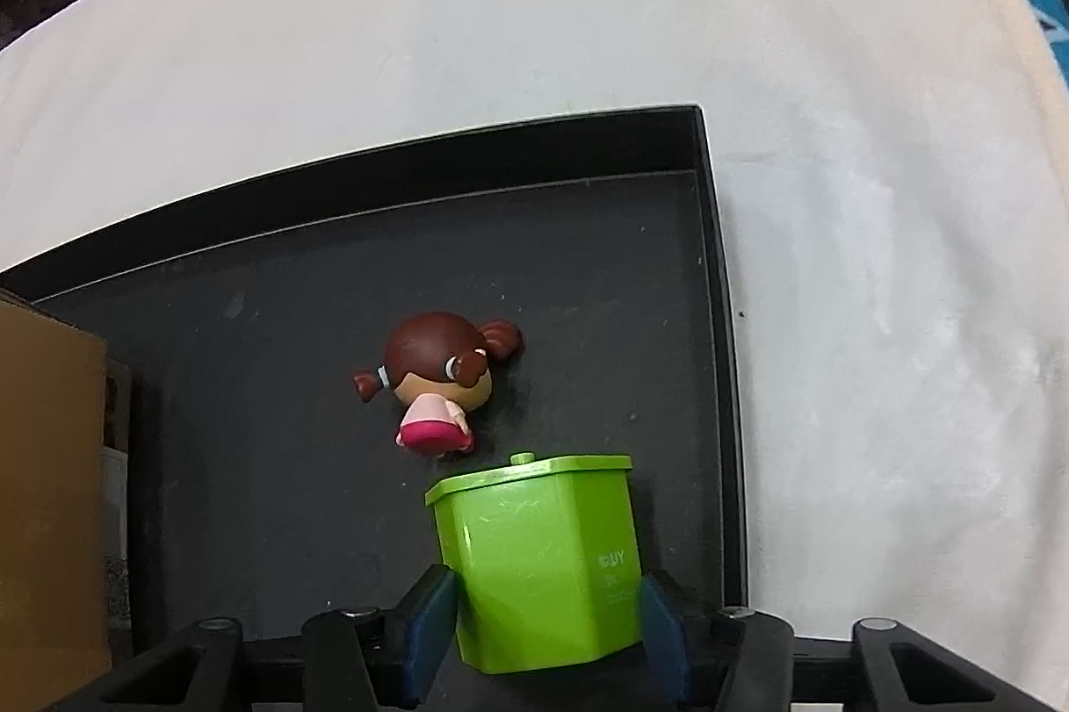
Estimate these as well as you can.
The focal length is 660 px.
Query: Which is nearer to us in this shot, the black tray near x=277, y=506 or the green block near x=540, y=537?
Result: Looks like the green block.
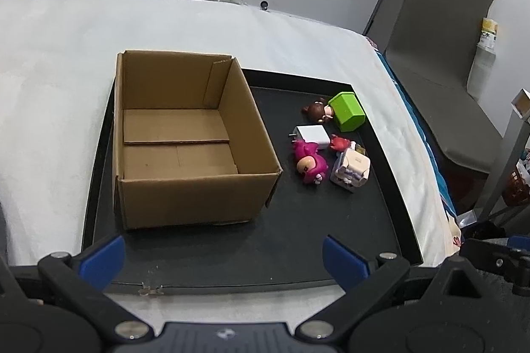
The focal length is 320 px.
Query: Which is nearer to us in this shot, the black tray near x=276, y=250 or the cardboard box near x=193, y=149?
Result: Looks like the black tray.
